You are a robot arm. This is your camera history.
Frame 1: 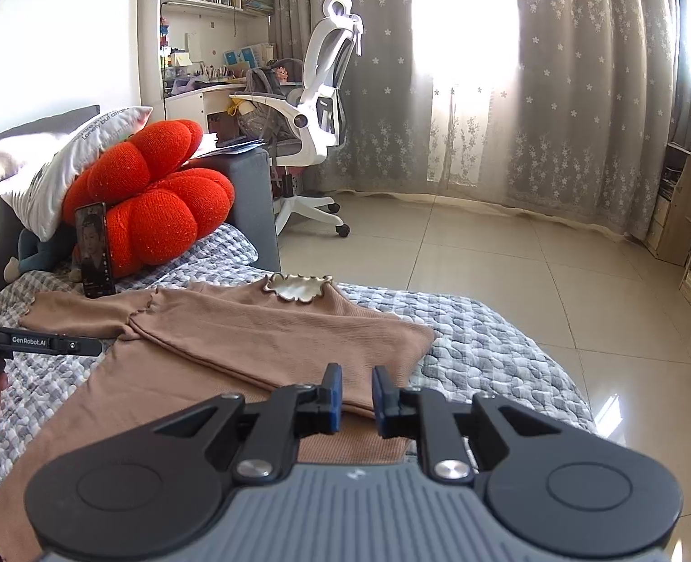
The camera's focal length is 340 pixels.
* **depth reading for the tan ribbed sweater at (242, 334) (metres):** 0.380
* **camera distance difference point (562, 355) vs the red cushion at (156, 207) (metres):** 0.351
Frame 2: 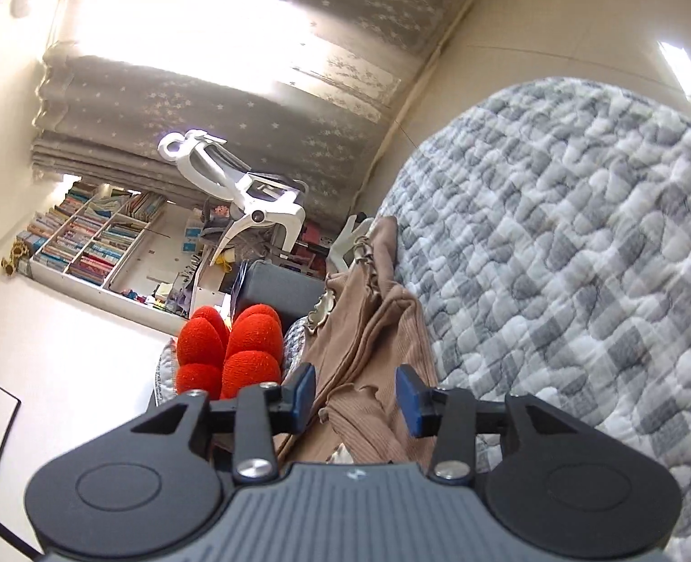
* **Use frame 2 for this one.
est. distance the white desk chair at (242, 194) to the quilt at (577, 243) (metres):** 1.373
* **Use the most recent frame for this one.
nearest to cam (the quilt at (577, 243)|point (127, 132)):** quilt at (577, 243)
